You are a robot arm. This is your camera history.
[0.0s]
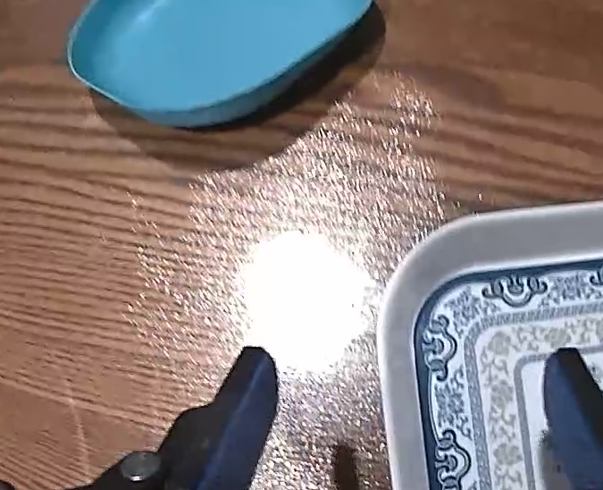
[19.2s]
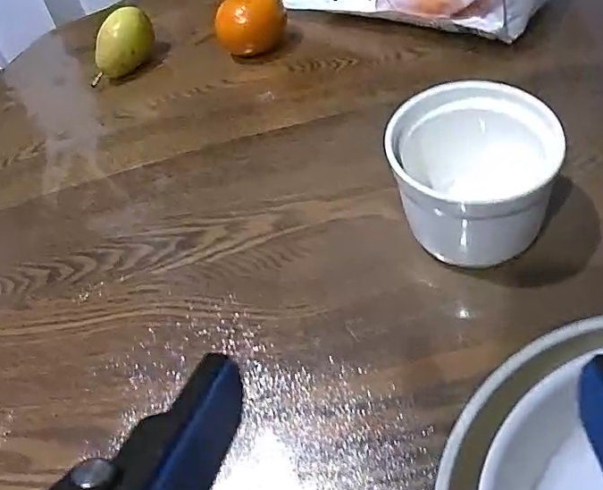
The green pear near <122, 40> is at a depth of 45.1 centimetres.
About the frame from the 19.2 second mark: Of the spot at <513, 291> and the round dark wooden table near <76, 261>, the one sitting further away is the round dark wooden table near <76, 261>.
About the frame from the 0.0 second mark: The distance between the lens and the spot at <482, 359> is 17.2 centimetres.
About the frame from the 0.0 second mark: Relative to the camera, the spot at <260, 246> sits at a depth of 21.0 centimetres.
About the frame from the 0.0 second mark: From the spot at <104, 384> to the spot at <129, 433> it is 2.2 centimetres.
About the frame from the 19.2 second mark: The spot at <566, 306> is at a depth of 24.5 centimetres.
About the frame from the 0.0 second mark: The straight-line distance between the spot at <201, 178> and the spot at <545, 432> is 16.4 centimetres.
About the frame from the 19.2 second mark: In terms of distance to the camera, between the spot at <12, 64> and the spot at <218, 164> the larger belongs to the spot at <12, 64>.
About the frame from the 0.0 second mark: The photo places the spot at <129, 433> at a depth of 19.2 centimetres.
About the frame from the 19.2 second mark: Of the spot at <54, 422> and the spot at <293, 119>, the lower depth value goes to the spot at <54, 422>.
